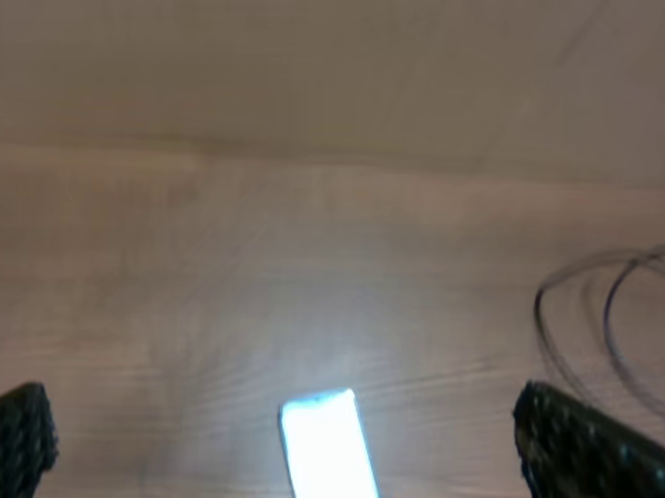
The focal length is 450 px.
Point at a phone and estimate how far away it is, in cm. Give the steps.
Pixel: (322, 433)
Edges: (287, 459), (365, 441)
Size in the image = √((365 − 287)² + (459 − 441)²) = 80 px
Physical size ≈ 7.7 cm
Depth = focal length × physical size ÷ size in the image = 450 × 7.7 ÷ 80 = 43.3 cm
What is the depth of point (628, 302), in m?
0.537
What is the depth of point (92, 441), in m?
0.414
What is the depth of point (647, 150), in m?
0.568
